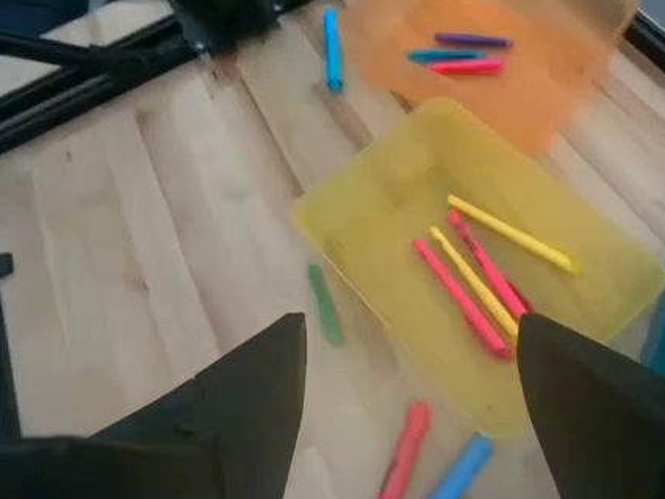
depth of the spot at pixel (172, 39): 0.666 meters
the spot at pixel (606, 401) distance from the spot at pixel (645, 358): 0.359 meters
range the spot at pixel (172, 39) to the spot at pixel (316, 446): 0.533 meters
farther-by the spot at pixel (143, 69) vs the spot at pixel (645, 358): 0.285 meters
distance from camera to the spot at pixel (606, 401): 0.070 meters
